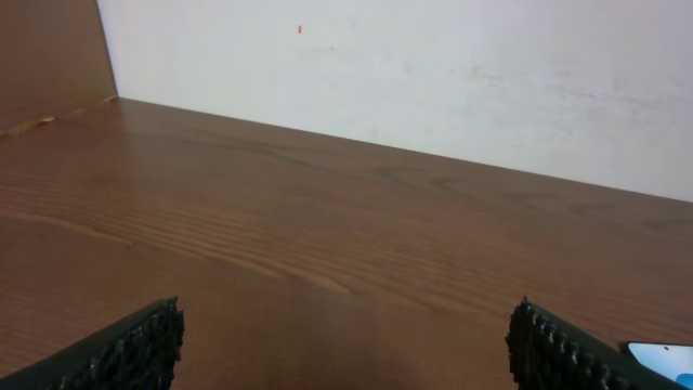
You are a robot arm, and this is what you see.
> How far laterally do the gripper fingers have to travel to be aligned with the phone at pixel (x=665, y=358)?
0.263 meters right or so.
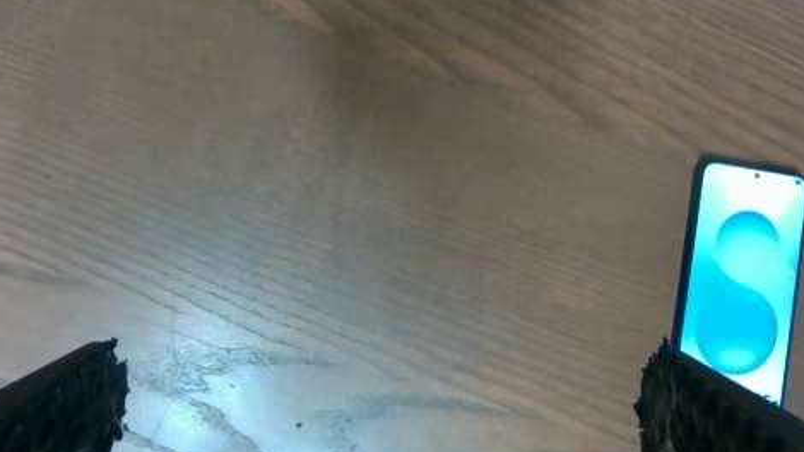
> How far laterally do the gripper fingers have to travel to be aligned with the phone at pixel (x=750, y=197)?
0.227 meters right or so.
